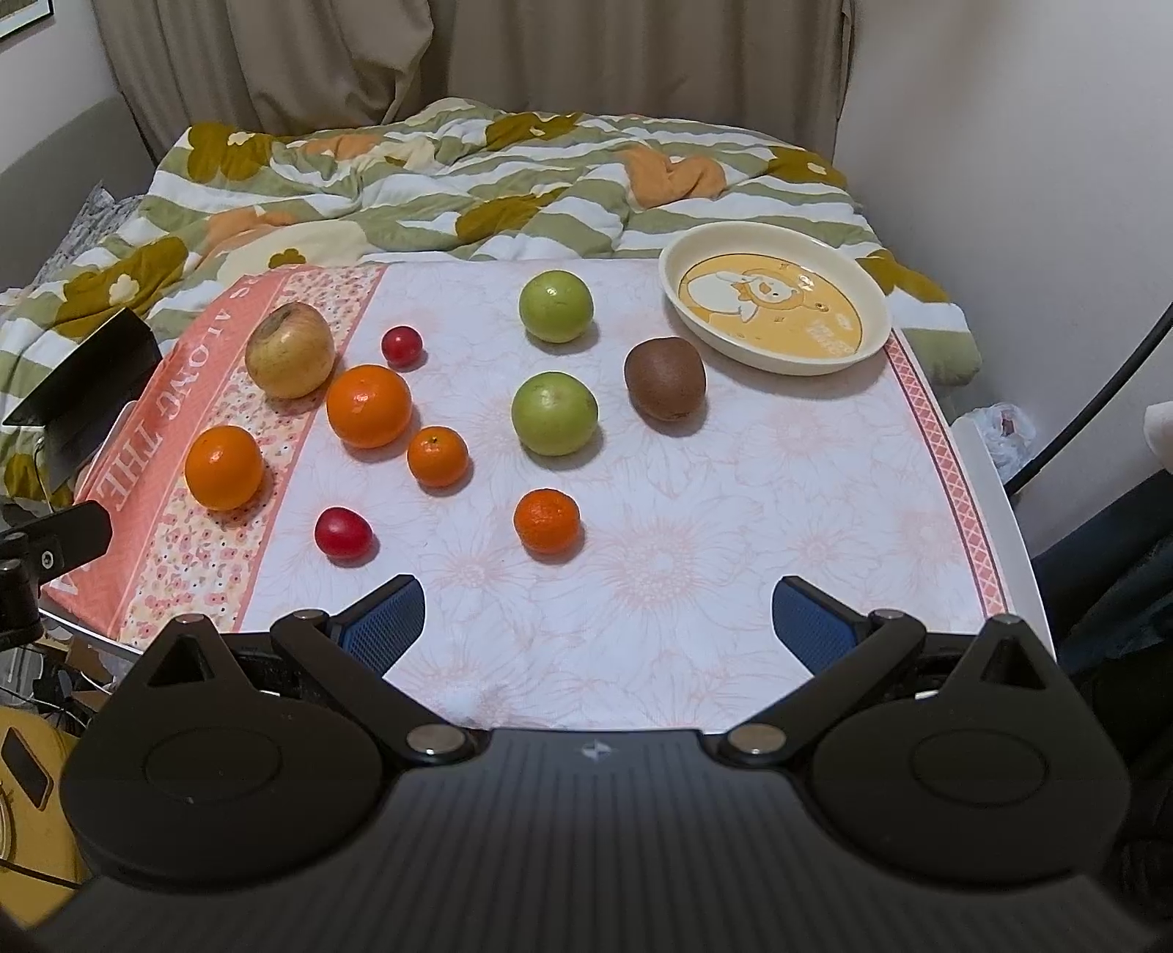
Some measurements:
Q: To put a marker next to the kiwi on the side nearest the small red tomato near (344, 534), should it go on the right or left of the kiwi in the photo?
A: left
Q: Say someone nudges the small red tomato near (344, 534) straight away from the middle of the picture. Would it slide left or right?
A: left
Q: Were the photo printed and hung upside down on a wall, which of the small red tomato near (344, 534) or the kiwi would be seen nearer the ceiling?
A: the small red tomato
